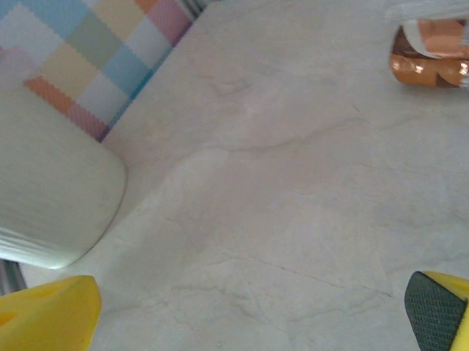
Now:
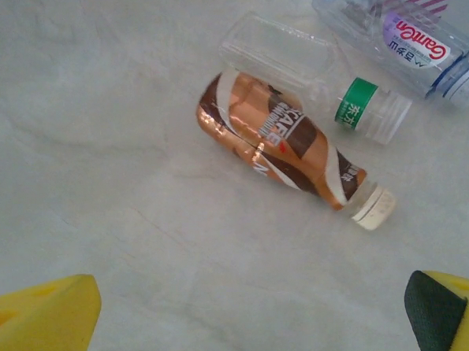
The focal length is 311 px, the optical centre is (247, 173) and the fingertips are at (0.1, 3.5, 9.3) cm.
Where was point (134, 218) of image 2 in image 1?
[362, 170]
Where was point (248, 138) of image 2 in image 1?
[453, 54]
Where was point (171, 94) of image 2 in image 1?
[344, 82]
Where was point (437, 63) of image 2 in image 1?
out of view
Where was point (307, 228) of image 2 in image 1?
out of view
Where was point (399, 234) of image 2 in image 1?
out of view
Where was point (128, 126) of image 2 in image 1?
[319, 115]
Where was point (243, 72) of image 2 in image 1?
[420, 18]
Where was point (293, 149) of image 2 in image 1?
out of view
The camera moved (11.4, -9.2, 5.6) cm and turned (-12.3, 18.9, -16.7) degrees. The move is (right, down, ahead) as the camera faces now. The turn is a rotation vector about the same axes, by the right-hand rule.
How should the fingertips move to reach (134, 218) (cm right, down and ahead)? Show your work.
In image 1: (362, 170)
Lens distortion: small
With the camera's turn undone = (362, 170) rotated by (12.3, -18.9, 16.7) degrees = (262, 122)
Disparity in x = 262 − 134 = 128 px
Pixels from centre = 262 − 247 = 15 px
Depth = (focal length × move right − pixels from centre × move ahead) ÷ disparity = (311 × 11.4 − 15 × 5.6) ÷ 128 = (3545.4 − 84) ÷ 128 = 3461.4 ÷ 128 = 27.0 cm
Right of the camera = (x − centre x) × depth ÷ focal length = (134 − 247) × 27.0 ÷ 311 = -9.8 cm
Down from the camera = (y − centre y) × depth ÷ focal length = (218 − 173) × 27.0 ÷ 311 = 3.9 cm
From the fingertips = (right, down, depth) − fingertips = (-9.8, 3.9, 27.0) − (0.1, 3.5, 9.3) = (-9.9, 0.4, 17.7) cm
Between the fingers? no
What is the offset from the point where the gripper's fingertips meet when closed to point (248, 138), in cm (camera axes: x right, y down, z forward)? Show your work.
In image 1: (453, 54)
Lens distortion: small
With the camera's turn undone = (453, 54) rotated by (12.3, -18.9, 16.7) degrees = (370, 45)
Disparity in x = 370 − 248 = 122 px
Pixels from centre = 370 − 247 = 123 px
Depth = (focal length × move right − pixels from centre × move ahead) ÷ disparity = (311 × 11.4 − 123 × 5.6) ÷ 122 = (3545.4 − 688.8) ÷ 122 = 2856.6 ÷ 122 = 23.4 cm
Right of the camera = (x − centre x) × depth ÷ focal length = (248 − 247) × 23.4 ÷ 311 = 0.1 cm
Down from the camera = (y − centre y) × depth ÷ focal length = (138 − 173) × 23.4 ÷ 311 = -2.6 cm
From the fingertips = (right, down, depth) − fingertips = (0.1, -2.6, 23.4) − (0.1, 3.5, 9.3) = (0.0, -6.1, 14.1) cm
Between the fingers? no
